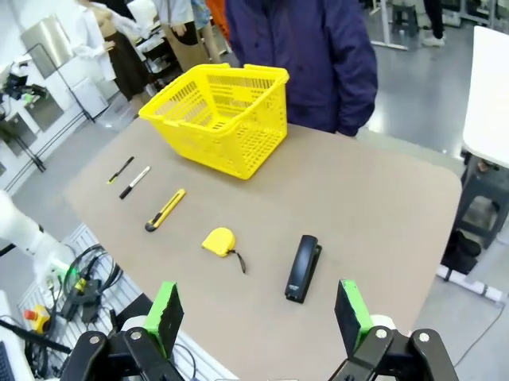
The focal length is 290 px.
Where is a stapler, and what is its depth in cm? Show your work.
Location: (303, 267)
Endpoints: (292, 300), (313, 237)
Span in the image = sqrt((313 - 292)^2 + (300 - 237)^2) = 66 px
Actual span ≈ 11.8 cm
Depth = focal length * actual span / span in the image = 290 * 11.8 / 66 = 51.8 cm
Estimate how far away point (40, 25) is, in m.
2.635
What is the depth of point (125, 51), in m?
2.089
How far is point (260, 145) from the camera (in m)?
0.678
